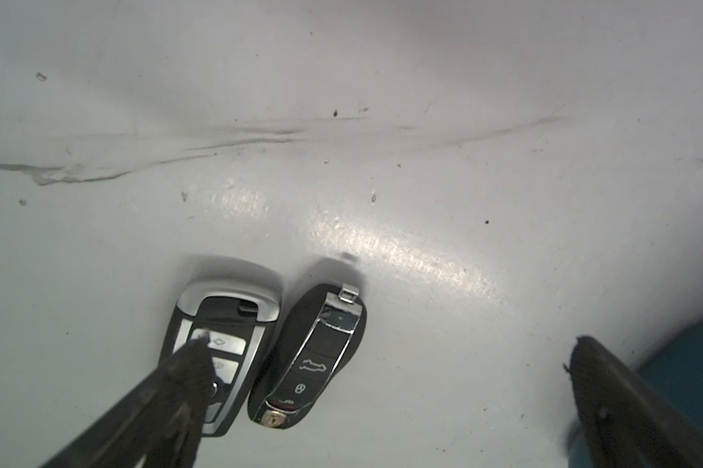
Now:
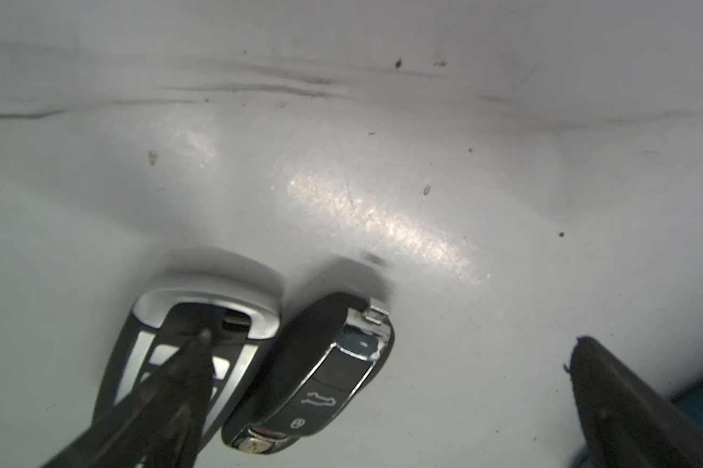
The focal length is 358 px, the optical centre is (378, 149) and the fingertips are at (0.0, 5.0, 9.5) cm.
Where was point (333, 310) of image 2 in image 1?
[317, 295]
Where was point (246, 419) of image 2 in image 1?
[263, 394]
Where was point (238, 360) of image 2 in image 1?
[251, 339]
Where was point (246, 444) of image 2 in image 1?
[266, 417]
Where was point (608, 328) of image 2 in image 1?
[555, 301]
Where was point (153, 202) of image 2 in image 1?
[186, 227]
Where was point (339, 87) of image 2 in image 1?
[299, 134]
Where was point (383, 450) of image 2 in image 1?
[387, 432]
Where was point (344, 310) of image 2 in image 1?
[324, 294]
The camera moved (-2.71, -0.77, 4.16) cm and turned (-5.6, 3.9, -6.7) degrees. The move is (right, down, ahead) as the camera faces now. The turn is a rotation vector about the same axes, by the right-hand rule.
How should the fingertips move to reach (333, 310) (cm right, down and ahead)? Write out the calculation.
Same point in image 1: (317, 295)
Lens distortion: small
Without the rotation = (317, 295) rotated by (5.6, -3.9, 6.7) degrees = (280, 248)
Shift in y = 248 − 310 = -62 px
Pixels from centre = 248 − 149 = 99 px
Depth = (focal length × move down − pixels from centre × move ahead) ÷ shift = (358 × (-0.77) − 99 × 4.16) ÷ (-62) = (-275.66 − 411.84) ÷ (-62) = -687.5 ÷ (-62) = 11.1 cm
Right of the camera ≈ -1.4 cm
Down from the camera ≈ 4.7 cm
From the fingertips = (right, down, depth) − fingertips = (-1.4, 4.7, 11.1) − (0.0, 5.0, 9.5) = (-1.4, -0.3, 1.6) cm
Would closing now pinch that exact spot? no
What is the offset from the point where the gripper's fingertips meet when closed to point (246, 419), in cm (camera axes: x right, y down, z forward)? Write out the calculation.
Same point in image 1: (263, 394)
Lens distortion: small
Without the rotation = (263, 394) rotated by (5.6, -3.9, 6.7) degrees = (218, 336)
Shift in y = 336 − 419 = -83 px
Pixels from centre = 336 − 149 = 187 px
Depth = (focal length × move down − pixels from centre × move ahead) ÷ shift = (358 × (-0.77) − 187 × 4.16) ÷ (-83) = (-275.66 − 777.92) ÷ (-83) = -1053.58 ÷ (-83) = 12.7 cm
Right of the camera ≈ -4.7 cm
Down from the camera ≈ 9.0 cm
From the fingertips = (right, down, depth) − fingertips = (-4.7, 9.0, 12.7) − (0.0, 5.0, 9.5) = (-4.7, 4.0, 3.2) cm
Would closing now pinch that exact spot? no
